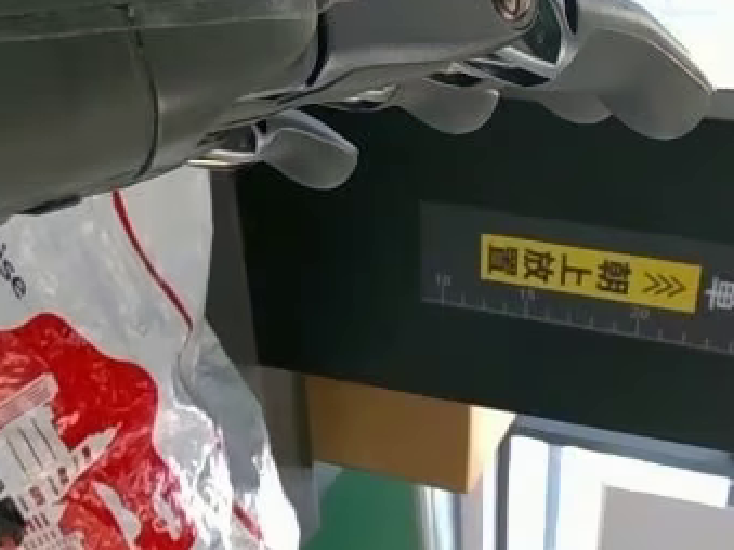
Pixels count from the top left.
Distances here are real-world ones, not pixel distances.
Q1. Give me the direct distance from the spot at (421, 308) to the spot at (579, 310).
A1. 75 mm

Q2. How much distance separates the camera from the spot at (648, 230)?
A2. 370 mm

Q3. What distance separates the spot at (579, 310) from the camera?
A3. 396 mm

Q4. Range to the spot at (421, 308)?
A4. 431 mm

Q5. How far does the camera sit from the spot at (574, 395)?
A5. 412 mm

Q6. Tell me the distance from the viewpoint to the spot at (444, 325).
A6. 429 mm

